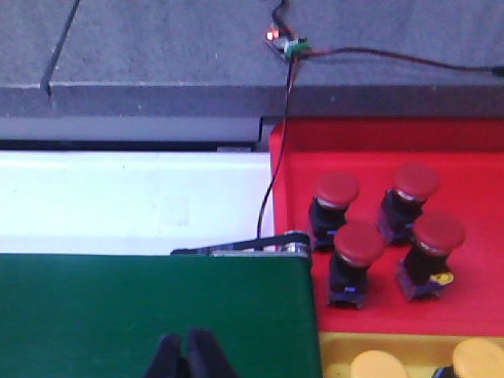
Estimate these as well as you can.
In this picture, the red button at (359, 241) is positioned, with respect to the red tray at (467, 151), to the left.
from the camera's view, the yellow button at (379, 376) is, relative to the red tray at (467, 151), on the left.
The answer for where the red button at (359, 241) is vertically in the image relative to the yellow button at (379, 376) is up.
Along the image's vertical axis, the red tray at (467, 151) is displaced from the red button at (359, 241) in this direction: up.
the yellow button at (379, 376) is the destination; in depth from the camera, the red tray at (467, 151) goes closer
